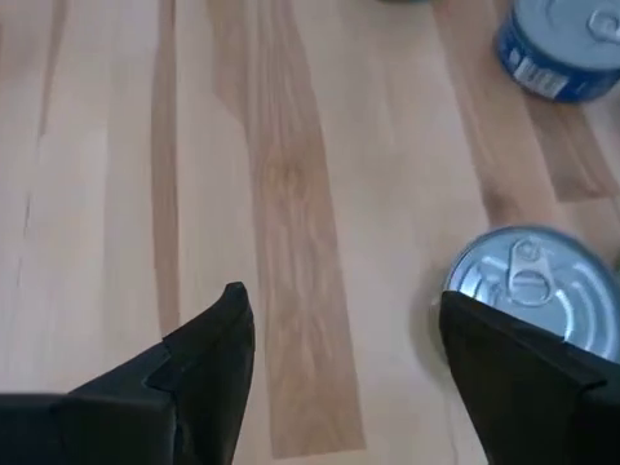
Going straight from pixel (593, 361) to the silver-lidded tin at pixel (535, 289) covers 5.7 inches.
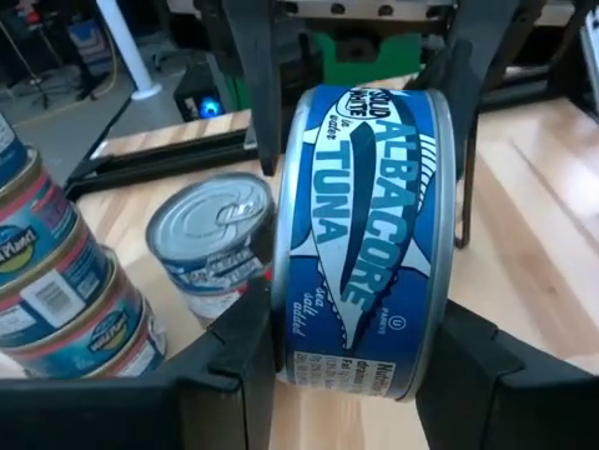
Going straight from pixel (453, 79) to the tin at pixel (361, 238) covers 3.8 inches.
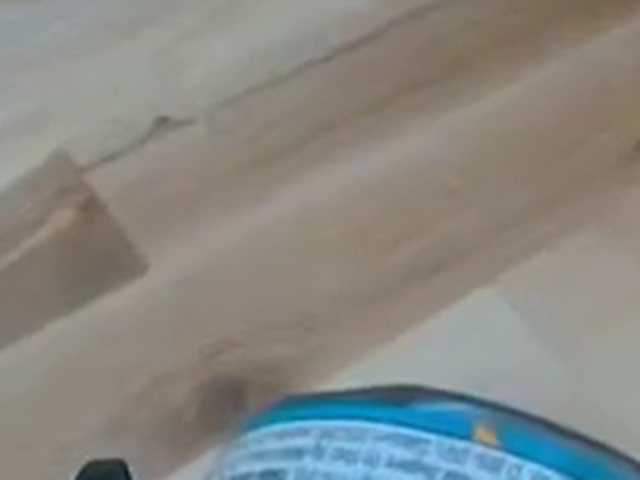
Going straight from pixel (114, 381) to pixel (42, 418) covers 0.6 inches.
